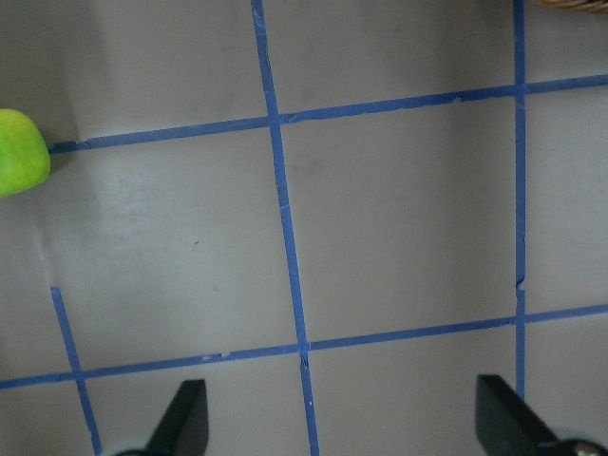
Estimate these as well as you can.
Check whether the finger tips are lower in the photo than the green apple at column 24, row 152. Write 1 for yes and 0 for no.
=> 1
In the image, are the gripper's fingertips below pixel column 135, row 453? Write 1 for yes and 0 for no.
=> 0
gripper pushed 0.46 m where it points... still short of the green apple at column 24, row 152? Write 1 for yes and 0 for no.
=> 0
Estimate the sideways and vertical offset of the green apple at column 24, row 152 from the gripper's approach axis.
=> 9.7 in to the left; 3.8 in up
